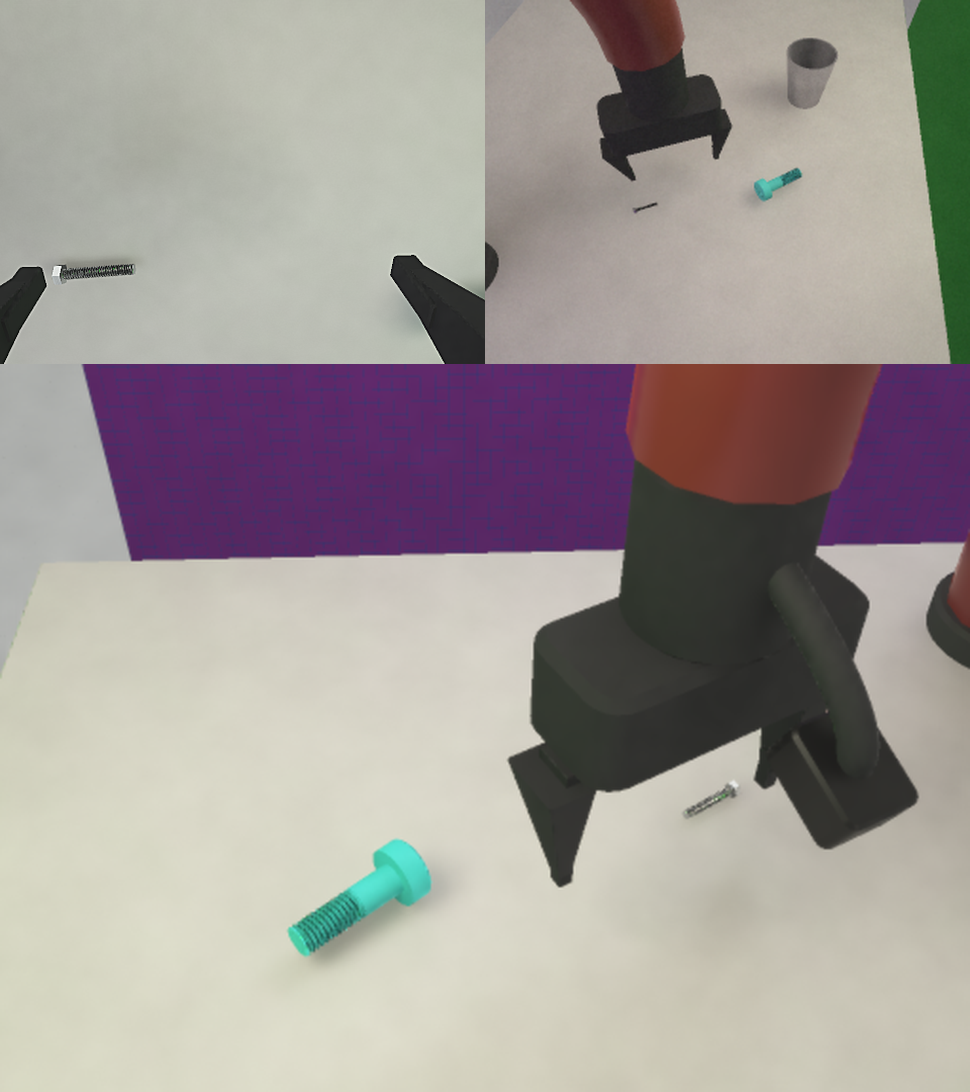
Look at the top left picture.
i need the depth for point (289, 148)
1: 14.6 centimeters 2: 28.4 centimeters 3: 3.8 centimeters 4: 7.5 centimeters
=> 1
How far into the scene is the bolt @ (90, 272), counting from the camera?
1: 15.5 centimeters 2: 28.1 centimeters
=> 1
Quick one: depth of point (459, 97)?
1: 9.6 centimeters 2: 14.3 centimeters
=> 2
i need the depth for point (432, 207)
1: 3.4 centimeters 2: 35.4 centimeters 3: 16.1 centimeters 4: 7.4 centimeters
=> 3
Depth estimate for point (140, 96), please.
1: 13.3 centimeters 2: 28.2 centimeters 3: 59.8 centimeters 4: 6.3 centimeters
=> 1
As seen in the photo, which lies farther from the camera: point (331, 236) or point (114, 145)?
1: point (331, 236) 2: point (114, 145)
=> 1
